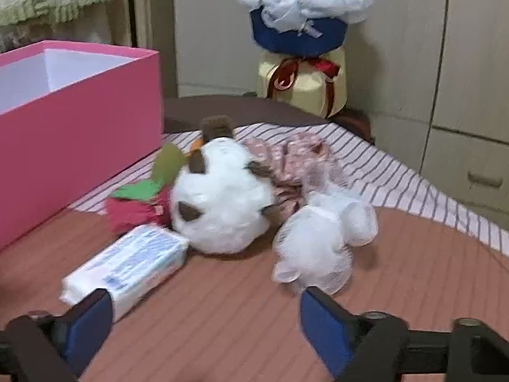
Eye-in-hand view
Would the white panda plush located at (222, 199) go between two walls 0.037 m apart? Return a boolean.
false
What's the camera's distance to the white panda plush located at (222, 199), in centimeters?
29.4 cm
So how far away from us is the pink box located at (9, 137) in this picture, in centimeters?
30.5 cm
